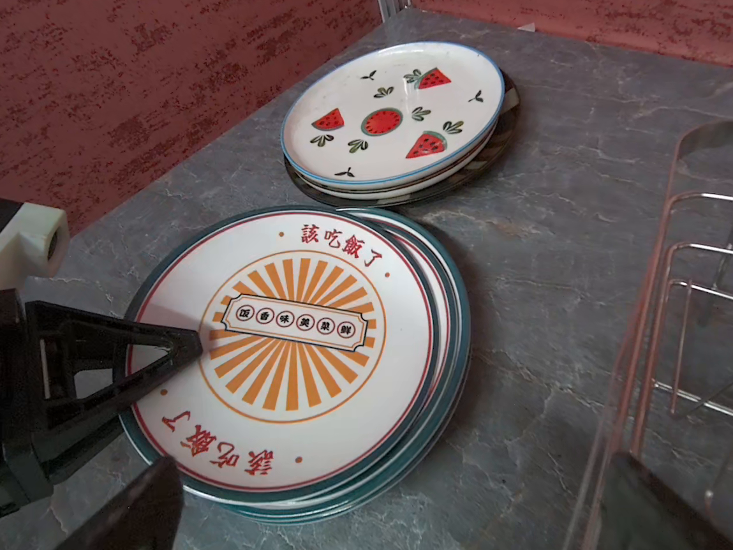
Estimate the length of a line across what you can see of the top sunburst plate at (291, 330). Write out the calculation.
Real size ≈ 17.5 cm
Opposite edges: (276, 500), (289, 207)
Size in the image = √((289 - 276)² + (500 - 207)²) = 293 px
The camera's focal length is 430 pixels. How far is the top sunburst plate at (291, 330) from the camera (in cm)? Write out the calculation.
Distance from the camera = focal length × real size / size in the image = 430 × 17.5 / 293 = 25.7 cm
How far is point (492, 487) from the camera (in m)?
0.221
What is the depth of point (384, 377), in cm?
24.2
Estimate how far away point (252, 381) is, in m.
0.251
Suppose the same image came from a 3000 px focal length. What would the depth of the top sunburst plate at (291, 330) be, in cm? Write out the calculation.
Distance from the camera = focal length × real size / size in the image = 3000 × 17.5 / 293 = 179.2 cm
